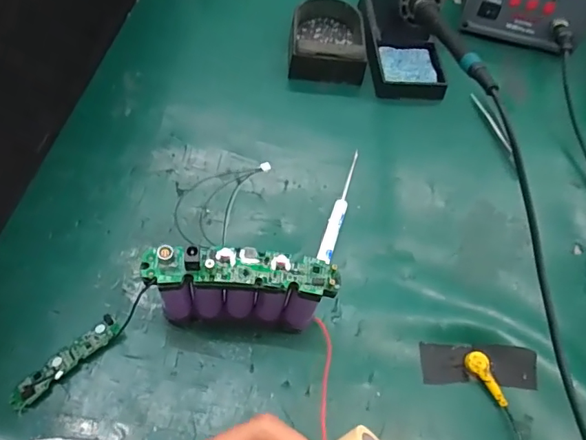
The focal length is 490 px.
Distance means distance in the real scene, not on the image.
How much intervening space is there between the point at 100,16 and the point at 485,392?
1.515ft

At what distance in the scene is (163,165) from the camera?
426 millimetres

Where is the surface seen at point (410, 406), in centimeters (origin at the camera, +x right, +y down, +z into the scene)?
(8.2, 13.2, 35.0)

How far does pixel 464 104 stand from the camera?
1.694 ft

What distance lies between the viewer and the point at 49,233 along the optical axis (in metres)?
0.38

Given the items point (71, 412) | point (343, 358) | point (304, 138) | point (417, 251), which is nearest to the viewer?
point (71, 412)

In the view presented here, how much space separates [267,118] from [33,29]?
0.21m

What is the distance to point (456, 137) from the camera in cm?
49.1

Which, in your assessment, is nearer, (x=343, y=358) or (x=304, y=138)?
(x=343, y=358)

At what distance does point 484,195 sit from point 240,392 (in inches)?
11.00

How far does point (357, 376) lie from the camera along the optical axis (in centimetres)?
35.6

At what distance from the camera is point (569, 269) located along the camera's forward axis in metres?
0.42

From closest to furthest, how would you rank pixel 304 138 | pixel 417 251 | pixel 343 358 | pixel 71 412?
pixel 71 412 → pixel 343 358 → pixel 417 251 → pixel 304 138

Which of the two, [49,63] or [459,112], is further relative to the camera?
[459,112]

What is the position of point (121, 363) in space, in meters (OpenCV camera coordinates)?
(-0.119, 0.100, 0.337)

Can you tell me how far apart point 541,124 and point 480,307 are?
232 mm

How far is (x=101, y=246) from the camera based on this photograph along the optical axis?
1.250 feet

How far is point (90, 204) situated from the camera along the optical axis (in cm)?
39.7

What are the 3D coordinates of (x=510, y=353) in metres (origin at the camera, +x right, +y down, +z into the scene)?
(0.163, 0.100, 0.374)

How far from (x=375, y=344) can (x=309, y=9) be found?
36.1 centimetres

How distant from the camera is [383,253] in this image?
0.40 metres

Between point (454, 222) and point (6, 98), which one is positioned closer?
point (6, 98)

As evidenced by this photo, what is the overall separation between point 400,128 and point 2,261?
14.56 inches
